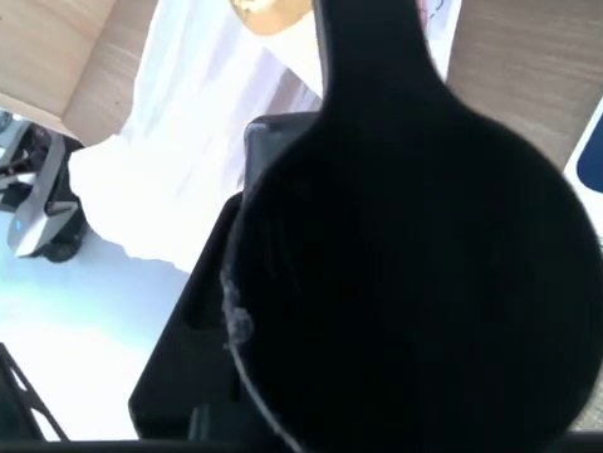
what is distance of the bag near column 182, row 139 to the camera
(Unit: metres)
0.317 m

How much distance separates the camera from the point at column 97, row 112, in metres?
0.493 m

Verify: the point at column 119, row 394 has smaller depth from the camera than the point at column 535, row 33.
no

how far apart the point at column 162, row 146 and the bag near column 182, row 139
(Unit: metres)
0.018 m

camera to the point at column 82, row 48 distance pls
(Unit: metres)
0.531 m

